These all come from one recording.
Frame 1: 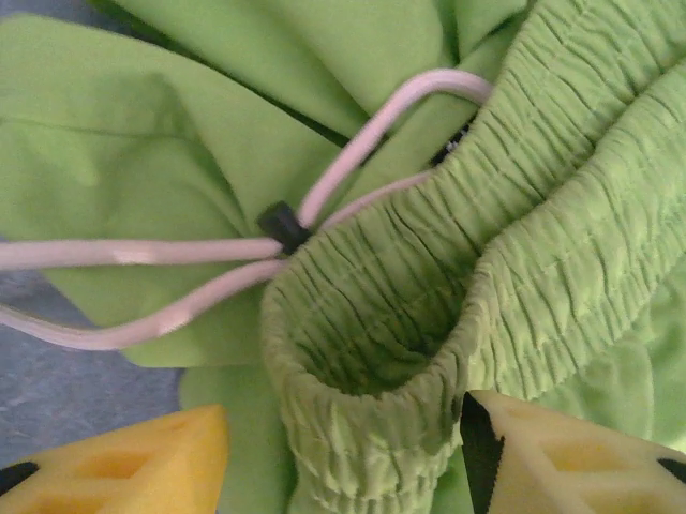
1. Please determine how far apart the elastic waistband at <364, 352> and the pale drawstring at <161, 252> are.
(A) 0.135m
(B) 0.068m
B
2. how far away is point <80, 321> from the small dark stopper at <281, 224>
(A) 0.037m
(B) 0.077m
B
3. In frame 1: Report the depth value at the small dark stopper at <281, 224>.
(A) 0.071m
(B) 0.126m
B
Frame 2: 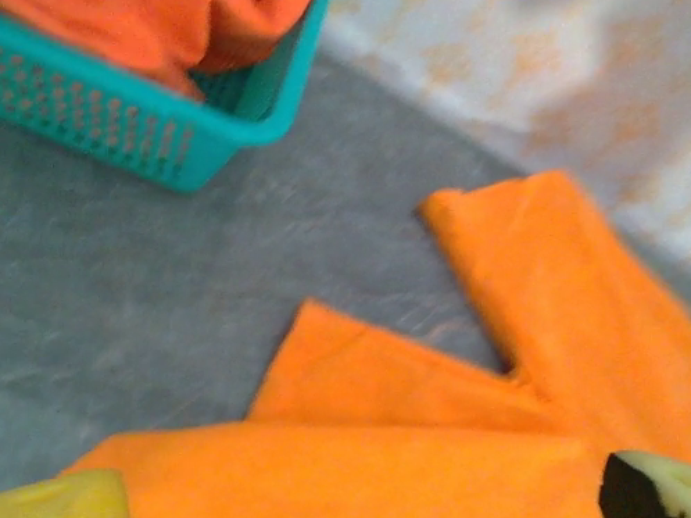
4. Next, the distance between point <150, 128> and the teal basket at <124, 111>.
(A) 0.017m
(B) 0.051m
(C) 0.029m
A
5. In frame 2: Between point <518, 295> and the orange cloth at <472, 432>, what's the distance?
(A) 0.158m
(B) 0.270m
A
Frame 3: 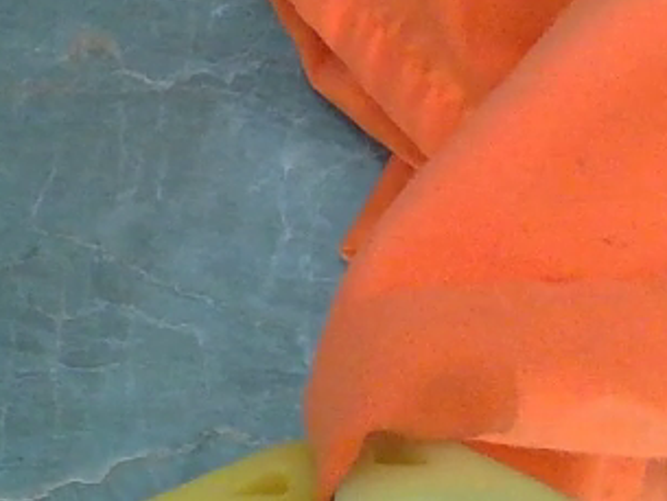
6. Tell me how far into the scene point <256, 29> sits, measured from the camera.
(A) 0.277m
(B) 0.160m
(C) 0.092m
A
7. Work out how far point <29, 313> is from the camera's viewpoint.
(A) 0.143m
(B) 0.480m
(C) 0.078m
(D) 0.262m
D
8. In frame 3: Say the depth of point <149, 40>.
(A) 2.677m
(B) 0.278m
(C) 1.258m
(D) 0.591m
B
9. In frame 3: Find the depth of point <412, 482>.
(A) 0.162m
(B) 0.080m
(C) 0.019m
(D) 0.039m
B
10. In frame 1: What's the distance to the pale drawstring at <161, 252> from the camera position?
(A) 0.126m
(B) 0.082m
A
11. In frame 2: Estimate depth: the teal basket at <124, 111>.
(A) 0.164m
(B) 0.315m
B
